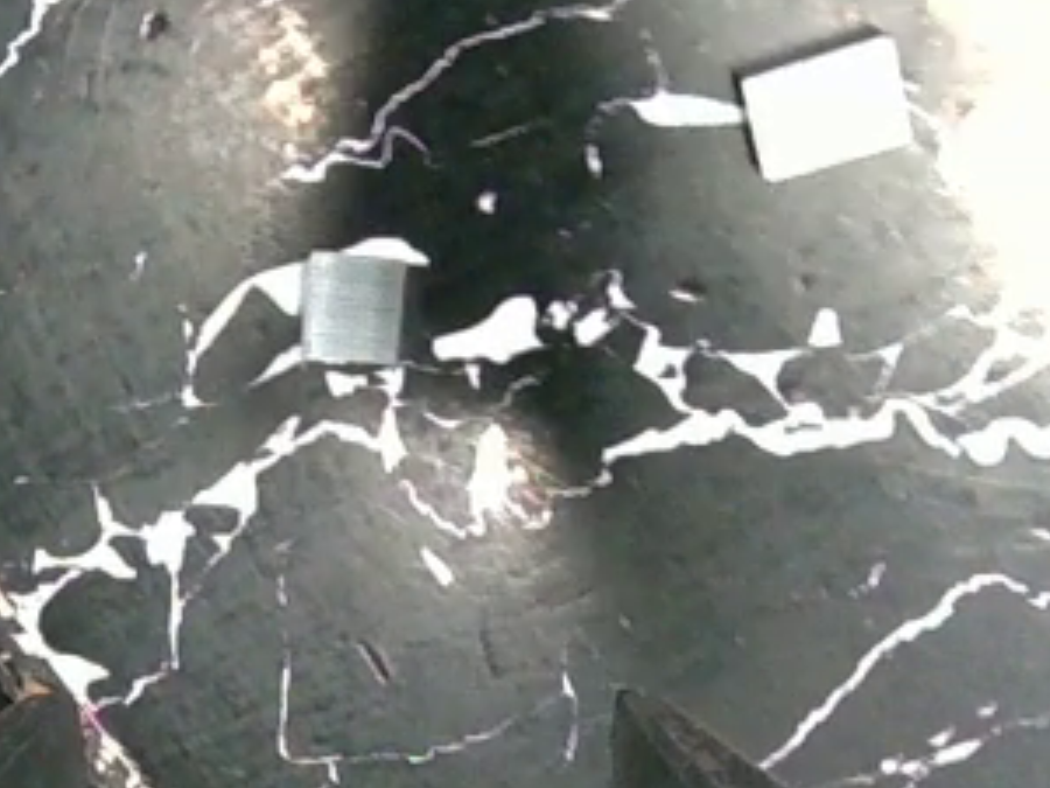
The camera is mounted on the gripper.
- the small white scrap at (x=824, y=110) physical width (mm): 17
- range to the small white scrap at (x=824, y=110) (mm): 161
